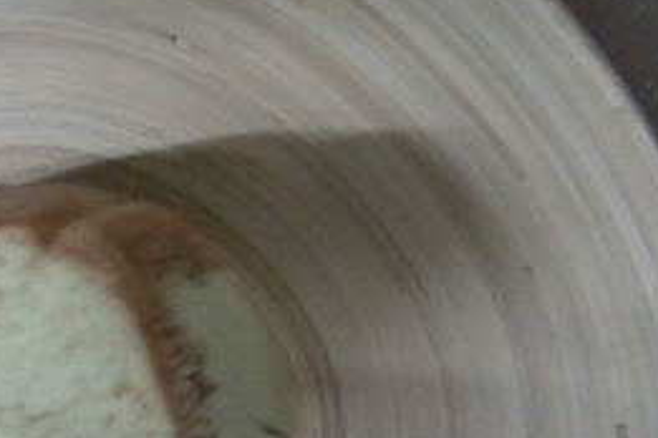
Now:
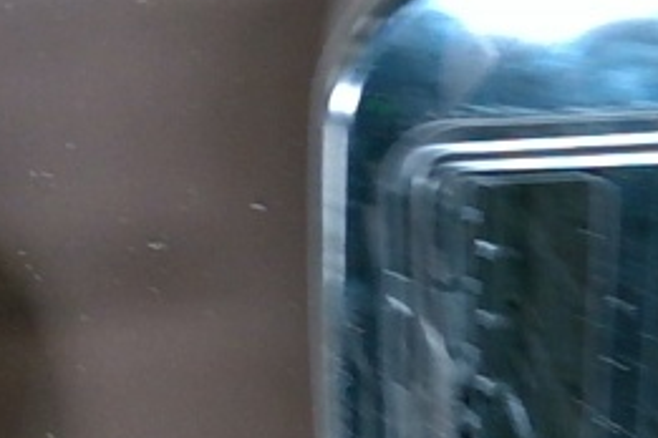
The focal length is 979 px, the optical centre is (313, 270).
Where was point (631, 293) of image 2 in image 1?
out of view
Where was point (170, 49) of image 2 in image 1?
out of view
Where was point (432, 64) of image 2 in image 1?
out of view
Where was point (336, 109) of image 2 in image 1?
out of view
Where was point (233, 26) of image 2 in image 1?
out of view
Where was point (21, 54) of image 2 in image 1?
out of view
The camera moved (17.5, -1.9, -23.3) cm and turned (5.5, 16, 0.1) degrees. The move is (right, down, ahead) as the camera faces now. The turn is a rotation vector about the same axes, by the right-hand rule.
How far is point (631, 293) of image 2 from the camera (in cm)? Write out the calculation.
Same point in image 1: out of view, so can't triangulate
Estimated depth ≈ 24.5 cm
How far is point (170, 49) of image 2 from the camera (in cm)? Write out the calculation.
Same point in image 1: out of view, so can't triangulate
Estimated depth ≈ 40.5 cm
